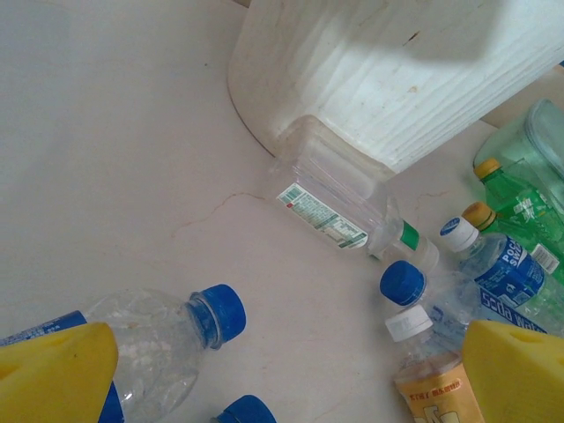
Operator: Scanning the photo from right to left, which object comes up first: the blue-capped bottle at x=163, y=332 or the blue cap at x=402, y=282?
Robot: the blue cap
Operator: If a radar at the camera scanned the scene, which of the blue-capped bottle at x=163, y=332 or the blue cap at x=402, y=282 would give the longer echo delay?
Robot: the blue cap
Operator: As a diptych made by cutting this image in two, which panel omits the blue cap at x=402, y=282, left or right?
Robot: left
Operator: For the blue-capped bottle at x=163, y=332 to come early in a sideways sweep across the picture, which side should the sweep start on, left or right?
Robot: left
